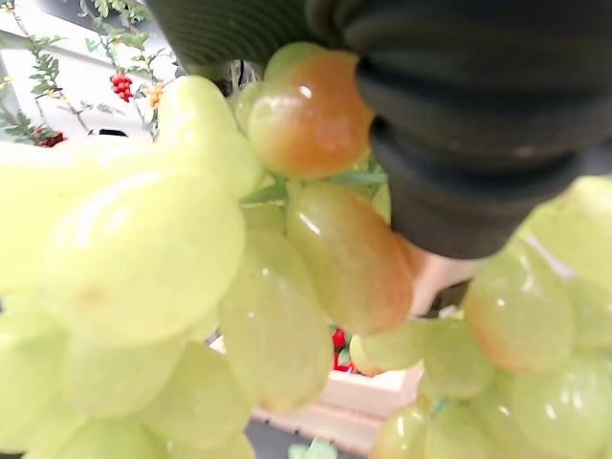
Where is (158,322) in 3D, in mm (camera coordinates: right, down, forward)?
(-33, 16, 64)

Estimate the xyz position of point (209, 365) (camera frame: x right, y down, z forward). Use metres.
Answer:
(-0.027, 0.032, 0.080)

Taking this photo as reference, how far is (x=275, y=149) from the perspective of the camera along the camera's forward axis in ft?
0.248

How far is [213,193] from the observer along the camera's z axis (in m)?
0.067

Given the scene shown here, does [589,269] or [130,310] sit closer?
[130,310]

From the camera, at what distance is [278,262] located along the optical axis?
2.92 inches

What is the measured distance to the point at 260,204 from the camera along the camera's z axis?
0.085 metres

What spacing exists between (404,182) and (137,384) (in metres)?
0.076

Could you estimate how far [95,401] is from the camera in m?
0.069

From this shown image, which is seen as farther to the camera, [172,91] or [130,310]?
[172,91]

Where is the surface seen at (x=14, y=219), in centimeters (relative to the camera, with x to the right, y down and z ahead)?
(-6.3, -0.6, 6.4)

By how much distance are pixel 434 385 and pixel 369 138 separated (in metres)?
0.078

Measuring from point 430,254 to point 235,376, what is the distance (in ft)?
0.193

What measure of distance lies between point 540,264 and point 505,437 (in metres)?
0.048

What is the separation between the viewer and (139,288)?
60 millimetres

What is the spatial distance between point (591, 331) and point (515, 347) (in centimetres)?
2.1

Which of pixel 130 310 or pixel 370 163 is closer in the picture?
pixel 130 310

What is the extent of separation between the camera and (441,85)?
0.050 metres

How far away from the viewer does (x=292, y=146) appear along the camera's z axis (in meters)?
0.074

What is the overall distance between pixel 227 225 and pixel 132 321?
0.028 meters

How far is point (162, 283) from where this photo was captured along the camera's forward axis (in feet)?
0.204
